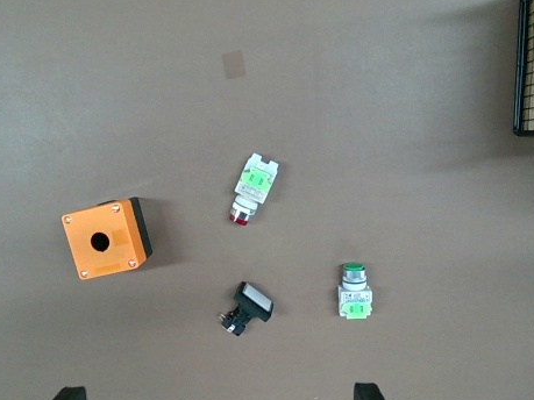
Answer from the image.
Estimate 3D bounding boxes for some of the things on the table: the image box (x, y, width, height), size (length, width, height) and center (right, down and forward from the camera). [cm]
orange box: [62, 198, 90, 82]; [8.0, 7.7, 6.3]; [-18.1, 4.1, 52.5] cm

